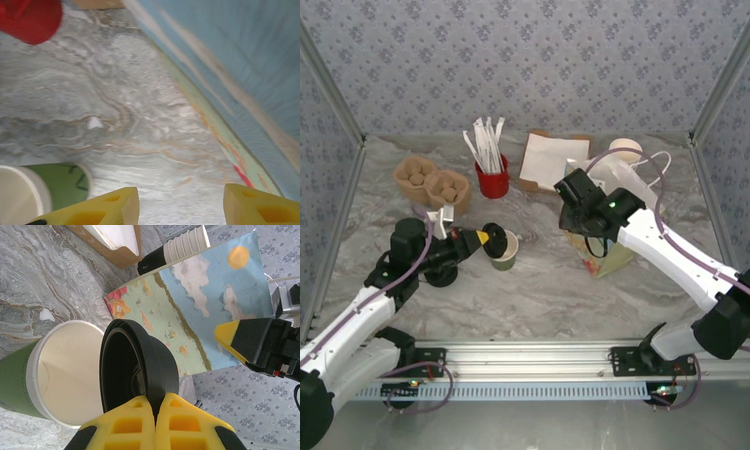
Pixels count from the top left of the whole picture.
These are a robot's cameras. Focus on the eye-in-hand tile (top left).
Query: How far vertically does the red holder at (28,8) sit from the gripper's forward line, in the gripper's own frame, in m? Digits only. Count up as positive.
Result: 0.077
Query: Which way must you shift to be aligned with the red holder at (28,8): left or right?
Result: left
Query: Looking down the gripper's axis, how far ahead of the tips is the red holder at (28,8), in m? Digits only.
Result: 0.233
